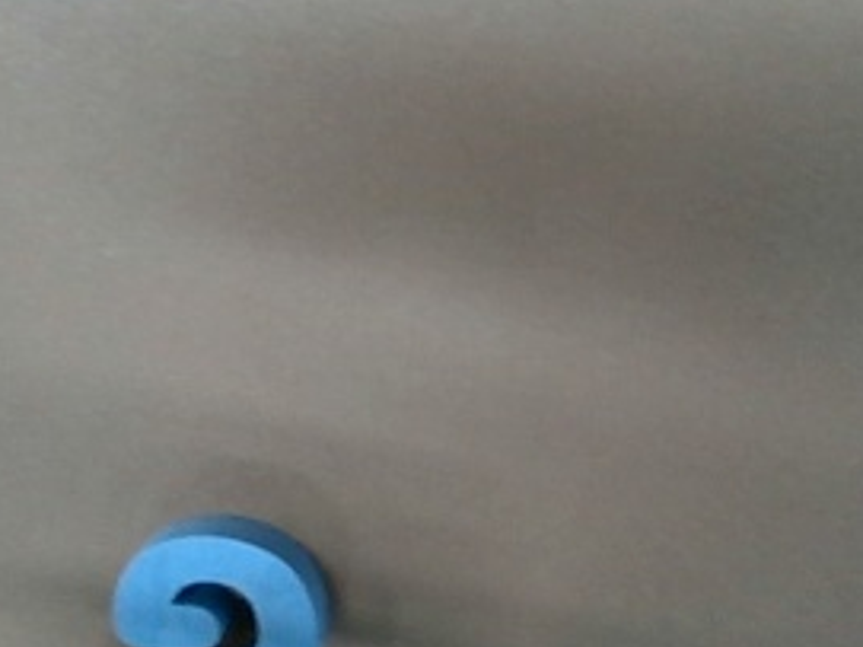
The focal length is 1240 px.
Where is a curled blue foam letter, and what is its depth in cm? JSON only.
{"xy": [221, 603], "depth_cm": 19.2}
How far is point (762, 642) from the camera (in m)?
0.191
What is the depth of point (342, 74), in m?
0.174
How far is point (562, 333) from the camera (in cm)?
18.1
